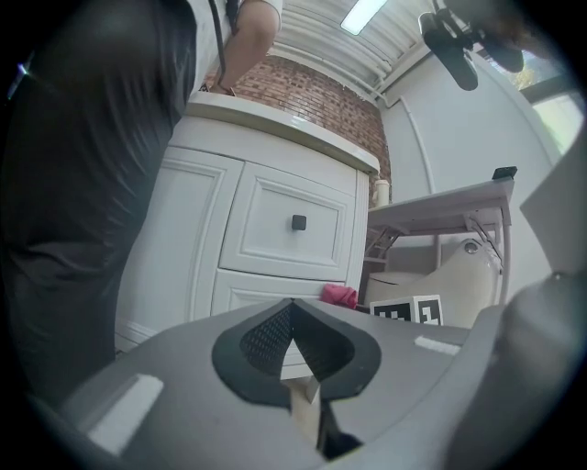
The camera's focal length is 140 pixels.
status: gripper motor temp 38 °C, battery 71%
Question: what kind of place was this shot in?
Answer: It's an indoor room with white furniture and a ribbed white ceiling.

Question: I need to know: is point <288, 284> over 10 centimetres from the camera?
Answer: yes

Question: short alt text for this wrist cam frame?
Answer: Gripper facing a white cabinet indoors

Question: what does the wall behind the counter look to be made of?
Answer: It looks like reddish-brown brick.

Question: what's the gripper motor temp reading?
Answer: 38 °C

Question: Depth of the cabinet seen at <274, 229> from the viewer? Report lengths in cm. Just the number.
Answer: 27.6

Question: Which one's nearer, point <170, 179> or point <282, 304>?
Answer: point <282, 304>

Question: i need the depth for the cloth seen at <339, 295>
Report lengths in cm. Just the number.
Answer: 26.3

